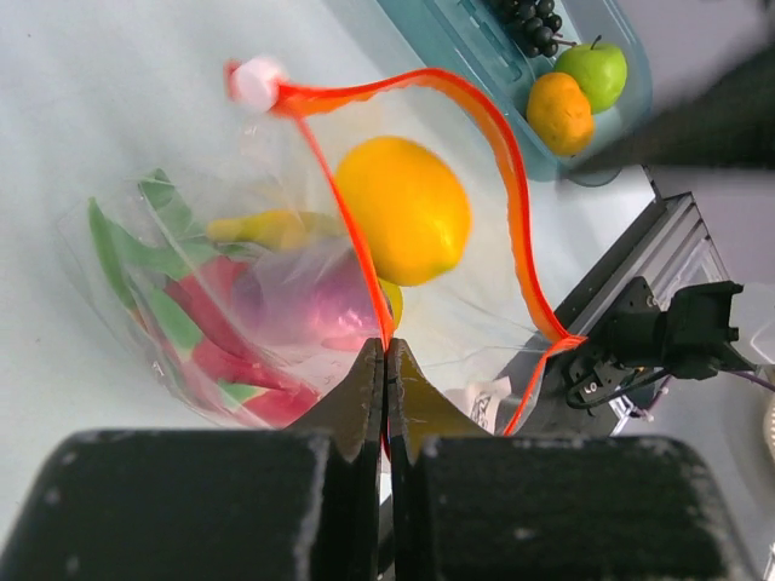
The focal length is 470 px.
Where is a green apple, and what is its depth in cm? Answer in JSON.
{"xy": [598, 73], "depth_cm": 51.1}
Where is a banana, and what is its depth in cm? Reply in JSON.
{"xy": [264, 226], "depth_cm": 29.1}
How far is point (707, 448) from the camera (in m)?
0.66
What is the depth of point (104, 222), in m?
0.29
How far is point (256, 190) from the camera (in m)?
0.36
